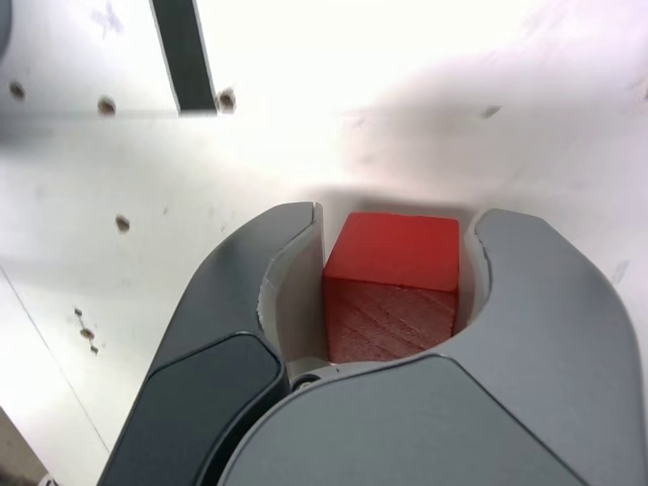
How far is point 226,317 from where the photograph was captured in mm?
79

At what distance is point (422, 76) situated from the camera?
0.501 feet

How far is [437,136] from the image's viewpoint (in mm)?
163

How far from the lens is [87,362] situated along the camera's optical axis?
0.31 m

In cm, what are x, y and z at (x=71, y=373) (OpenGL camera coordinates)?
(-20.9, -10.8, -32.7)

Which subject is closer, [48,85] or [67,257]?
[48,85]

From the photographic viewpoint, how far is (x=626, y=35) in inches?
5.19

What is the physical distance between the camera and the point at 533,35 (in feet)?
0.45

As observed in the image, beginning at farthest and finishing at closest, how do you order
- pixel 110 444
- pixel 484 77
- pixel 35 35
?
pixel 110 444 → pixel 35 35 → pixel 484 77

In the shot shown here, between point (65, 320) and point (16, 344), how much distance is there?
76mm

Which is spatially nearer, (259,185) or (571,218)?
(571,218)

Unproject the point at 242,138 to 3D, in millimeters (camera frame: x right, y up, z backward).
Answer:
(-36, 49, -183)

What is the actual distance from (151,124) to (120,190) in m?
0.05

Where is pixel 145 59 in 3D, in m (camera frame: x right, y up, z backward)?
(-0.078, 0.082, -0.175)

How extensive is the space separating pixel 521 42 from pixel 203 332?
0.14m

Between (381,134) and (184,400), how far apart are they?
0.14 m

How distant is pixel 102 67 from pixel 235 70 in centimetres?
6.6

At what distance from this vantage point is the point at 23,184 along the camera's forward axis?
0.756 ft

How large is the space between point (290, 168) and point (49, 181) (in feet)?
0.48

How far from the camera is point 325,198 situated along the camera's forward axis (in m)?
0.19

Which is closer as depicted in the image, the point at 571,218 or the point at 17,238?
the point at 571,218

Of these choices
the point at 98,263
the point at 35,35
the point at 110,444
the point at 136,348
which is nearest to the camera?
the point at 35,35

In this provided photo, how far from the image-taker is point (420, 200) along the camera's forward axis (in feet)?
0.59
